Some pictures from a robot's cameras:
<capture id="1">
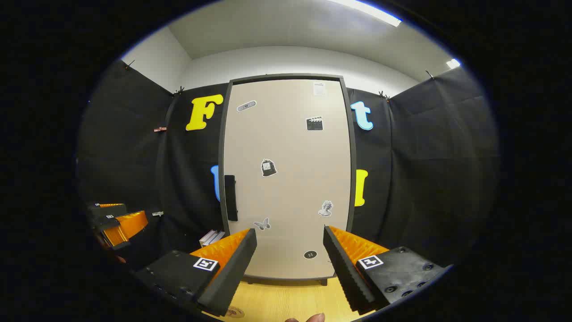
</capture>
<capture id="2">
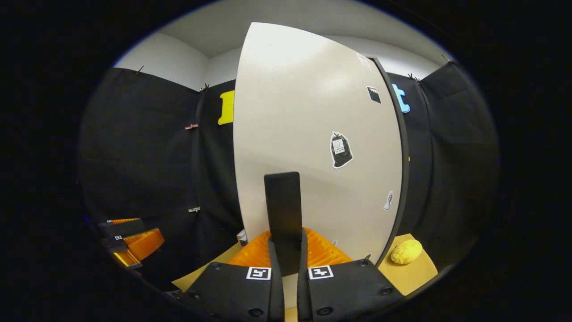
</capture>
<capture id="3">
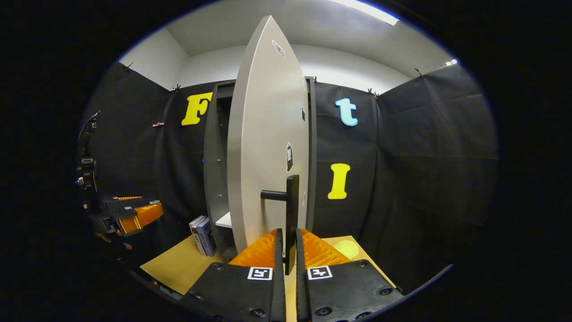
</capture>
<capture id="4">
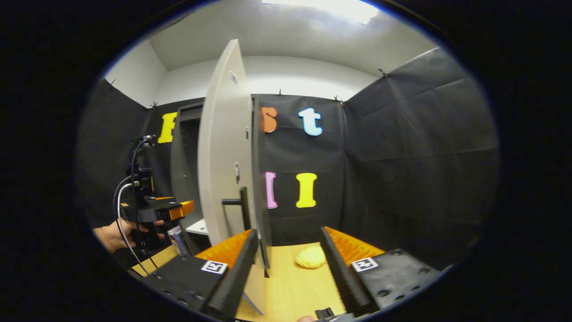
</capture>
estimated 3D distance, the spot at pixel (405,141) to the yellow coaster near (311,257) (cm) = 75.1
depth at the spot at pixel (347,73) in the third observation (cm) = 98.6
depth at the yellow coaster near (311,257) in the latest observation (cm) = 51.6
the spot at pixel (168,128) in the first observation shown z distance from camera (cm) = 75.7
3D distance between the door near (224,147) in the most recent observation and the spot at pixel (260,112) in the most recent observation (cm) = 39.0
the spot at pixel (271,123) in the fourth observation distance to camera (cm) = 94.2
